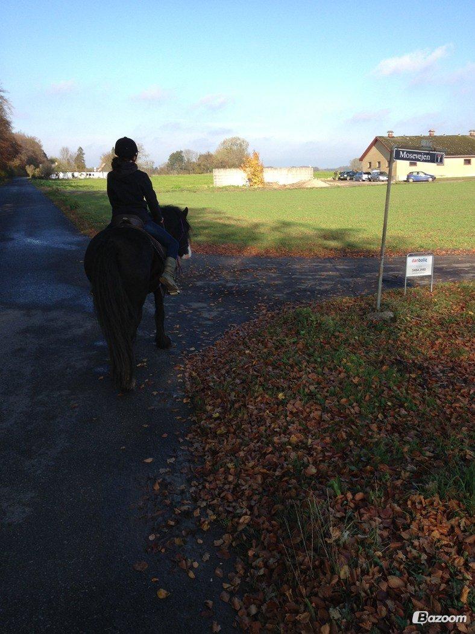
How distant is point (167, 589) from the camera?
302 centimetres

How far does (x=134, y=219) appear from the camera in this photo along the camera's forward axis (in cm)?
600

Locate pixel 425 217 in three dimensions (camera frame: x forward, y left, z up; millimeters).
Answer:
(26312, -11617, 6115)

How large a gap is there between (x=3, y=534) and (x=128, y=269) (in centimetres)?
319

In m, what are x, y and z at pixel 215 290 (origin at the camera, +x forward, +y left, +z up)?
(11.30, 0.58, 0.69)

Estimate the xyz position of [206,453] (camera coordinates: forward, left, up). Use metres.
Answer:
(4.58, 0.33, -1.47)

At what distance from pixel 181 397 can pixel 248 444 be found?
1391mm

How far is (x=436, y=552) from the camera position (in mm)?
3059

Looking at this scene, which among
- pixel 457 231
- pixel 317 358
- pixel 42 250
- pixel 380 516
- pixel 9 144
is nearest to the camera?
pixel 380 516

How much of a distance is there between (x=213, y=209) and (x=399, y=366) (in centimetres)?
3180

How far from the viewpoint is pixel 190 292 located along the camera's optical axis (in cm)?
1105

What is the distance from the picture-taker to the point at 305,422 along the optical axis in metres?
5.00

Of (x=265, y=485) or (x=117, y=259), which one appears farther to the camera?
(x=117, y=259)

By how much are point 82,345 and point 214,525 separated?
4.50 meters

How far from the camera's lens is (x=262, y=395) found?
5.57 metres

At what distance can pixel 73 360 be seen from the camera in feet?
21.9

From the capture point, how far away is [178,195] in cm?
6056

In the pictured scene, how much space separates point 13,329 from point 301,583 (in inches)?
272

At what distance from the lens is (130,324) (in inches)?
216

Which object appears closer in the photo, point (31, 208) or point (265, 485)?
point (265, 485)

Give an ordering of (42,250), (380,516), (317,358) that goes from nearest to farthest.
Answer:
(380,516) < (317,358) < (42,250)

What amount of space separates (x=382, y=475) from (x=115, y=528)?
2.42 m

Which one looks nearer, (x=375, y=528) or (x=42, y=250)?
(x=375, y=528)
